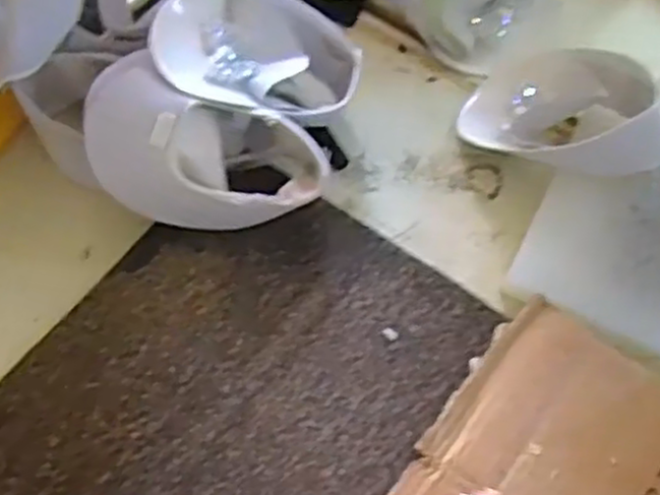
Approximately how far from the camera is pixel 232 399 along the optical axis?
50.3 centimetres

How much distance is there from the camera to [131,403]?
0.498 meters

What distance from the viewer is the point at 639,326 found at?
0.527 metres

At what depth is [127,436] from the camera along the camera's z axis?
1.601 feet

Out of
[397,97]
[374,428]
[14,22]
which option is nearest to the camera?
[14,22]

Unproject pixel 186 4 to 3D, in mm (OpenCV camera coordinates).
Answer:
(-105, -178, 571)

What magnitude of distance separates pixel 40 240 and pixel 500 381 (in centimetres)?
35.1

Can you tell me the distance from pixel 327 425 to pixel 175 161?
0.207 m

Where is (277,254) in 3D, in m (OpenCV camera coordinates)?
(-0.039, 0.006, 0.559)

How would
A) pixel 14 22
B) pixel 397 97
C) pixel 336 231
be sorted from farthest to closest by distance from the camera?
pixel 397 97
pixel 336 231
pixel 14 22

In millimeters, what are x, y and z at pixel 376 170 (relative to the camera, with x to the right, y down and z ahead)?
(38, -61, 615)

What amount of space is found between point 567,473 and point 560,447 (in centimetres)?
1.6

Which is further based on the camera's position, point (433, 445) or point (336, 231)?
point (336, 231)

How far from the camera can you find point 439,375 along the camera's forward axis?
51.4 centimetres

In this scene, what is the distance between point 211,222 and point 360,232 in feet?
0.370

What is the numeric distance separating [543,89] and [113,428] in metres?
0.414

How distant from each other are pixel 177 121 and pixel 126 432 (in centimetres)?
21.2

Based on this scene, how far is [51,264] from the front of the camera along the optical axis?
1.858ft

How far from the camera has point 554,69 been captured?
61.8 cm

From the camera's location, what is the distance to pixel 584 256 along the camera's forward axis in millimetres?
552

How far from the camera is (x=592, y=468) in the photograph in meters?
0.477

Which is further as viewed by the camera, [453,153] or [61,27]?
[453,153]

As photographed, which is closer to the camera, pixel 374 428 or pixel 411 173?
pixel 374 428
